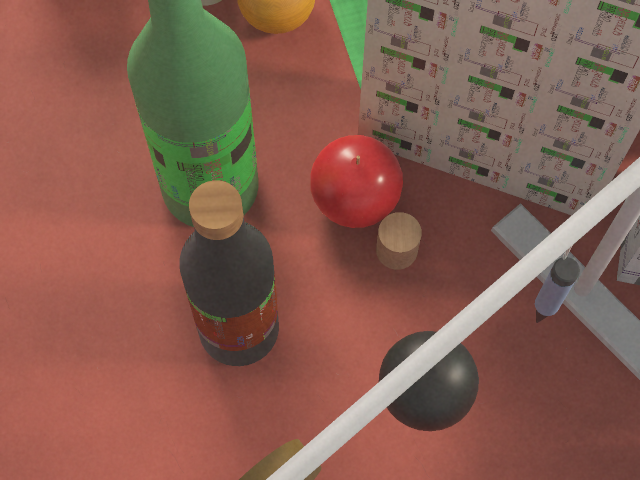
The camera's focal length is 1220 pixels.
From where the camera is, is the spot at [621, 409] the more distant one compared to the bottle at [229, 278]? yes
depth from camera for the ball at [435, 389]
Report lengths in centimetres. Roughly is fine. about 66 cm
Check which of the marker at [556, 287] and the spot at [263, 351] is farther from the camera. the spot at [263, 351]
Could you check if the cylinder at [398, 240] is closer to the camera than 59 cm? no
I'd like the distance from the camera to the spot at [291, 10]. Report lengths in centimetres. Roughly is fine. about 96 cm
